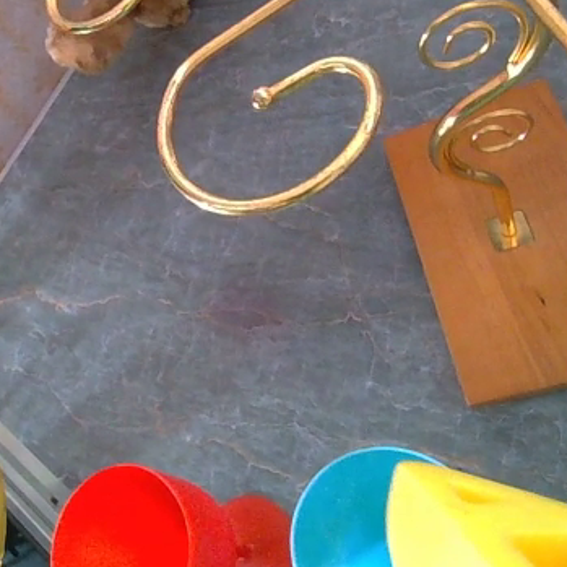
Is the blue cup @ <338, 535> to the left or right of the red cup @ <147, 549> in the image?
right
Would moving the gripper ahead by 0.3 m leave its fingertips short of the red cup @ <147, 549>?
no
